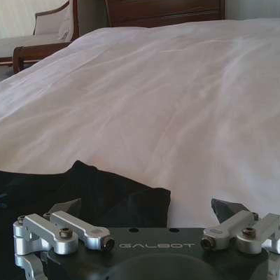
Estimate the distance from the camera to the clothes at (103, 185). 0.305 metres
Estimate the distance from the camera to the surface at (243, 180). 0.297 metres
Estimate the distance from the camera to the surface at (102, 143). 0.398 metres
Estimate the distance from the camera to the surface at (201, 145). 0.361 metres
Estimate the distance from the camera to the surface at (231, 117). 0.403 metres
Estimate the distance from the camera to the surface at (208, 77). 0.553 metres
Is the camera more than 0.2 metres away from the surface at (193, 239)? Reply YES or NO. NO
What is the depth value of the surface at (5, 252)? 0.250 metres
